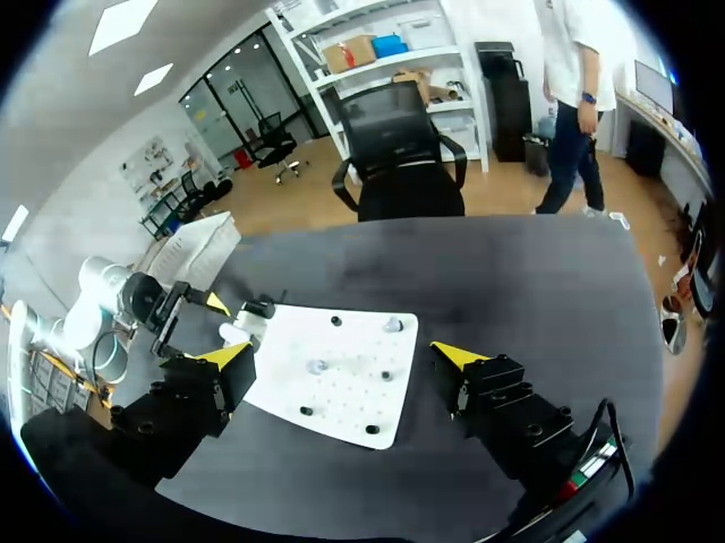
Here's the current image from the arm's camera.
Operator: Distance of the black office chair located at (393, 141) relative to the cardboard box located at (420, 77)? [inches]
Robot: 27.8 in.
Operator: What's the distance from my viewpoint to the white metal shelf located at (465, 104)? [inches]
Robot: 50.3 in.
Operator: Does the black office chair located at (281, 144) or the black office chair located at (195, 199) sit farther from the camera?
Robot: The black office chair located at (195, 199).
